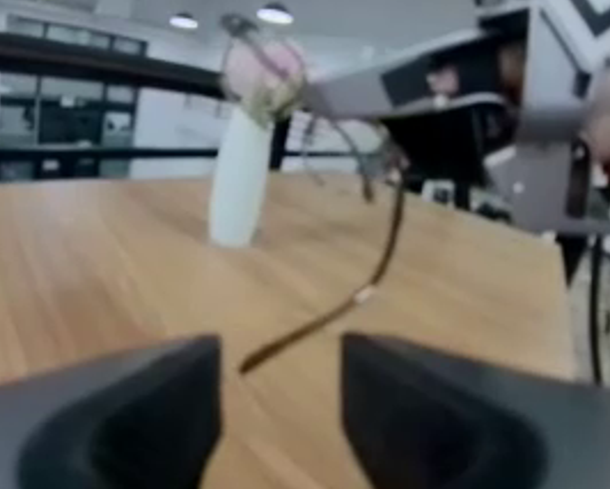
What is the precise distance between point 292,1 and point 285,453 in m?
6.021

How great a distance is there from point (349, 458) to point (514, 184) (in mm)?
211

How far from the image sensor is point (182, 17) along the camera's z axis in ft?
15.946

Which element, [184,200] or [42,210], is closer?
[42,210]

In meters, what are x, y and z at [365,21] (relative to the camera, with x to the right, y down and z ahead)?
(1.023, -3.441, 4.654)

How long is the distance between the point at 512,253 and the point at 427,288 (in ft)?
1.234

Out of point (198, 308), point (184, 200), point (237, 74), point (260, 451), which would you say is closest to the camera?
point (260, 451)

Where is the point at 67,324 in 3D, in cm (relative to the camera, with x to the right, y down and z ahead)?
(-20.8, 8.0, 27.4)

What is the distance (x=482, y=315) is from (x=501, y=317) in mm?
31

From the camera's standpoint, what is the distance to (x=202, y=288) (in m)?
0.388

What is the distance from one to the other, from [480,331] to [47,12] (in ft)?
22.833

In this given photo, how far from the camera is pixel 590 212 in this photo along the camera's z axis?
14.9 centimetres

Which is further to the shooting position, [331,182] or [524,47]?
[331,182]

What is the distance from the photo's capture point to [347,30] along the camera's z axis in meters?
4.896

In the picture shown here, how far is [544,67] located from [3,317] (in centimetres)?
40.9

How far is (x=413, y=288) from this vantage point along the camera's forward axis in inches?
19.98

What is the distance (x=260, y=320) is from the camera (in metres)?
0.365

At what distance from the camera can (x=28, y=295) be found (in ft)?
0.936

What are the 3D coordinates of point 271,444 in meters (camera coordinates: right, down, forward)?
(-0.021, 0.142, 0.238)

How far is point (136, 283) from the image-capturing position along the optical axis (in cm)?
35.9

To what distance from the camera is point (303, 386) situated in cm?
29.6

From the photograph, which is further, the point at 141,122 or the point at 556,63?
the point at 141,122

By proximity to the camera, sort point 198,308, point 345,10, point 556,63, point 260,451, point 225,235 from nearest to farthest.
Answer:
point 556,63, point 260,451, point 198,308, point 225,235, point 345,10
